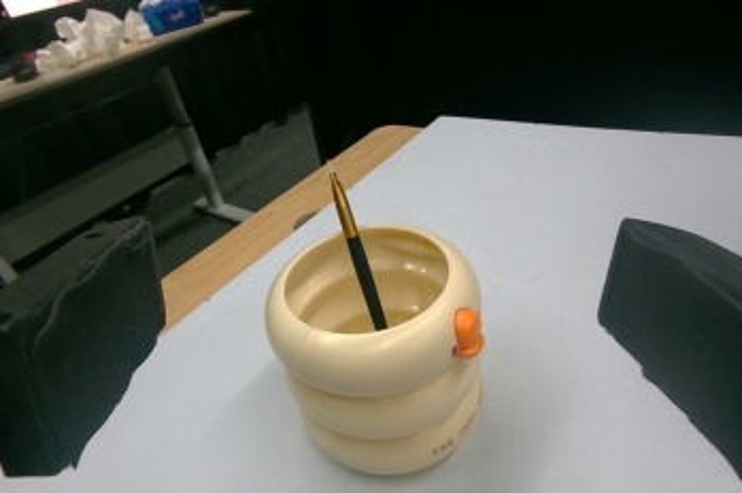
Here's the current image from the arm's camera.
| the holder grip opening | 89 mm |
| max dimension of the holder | 127 mm |
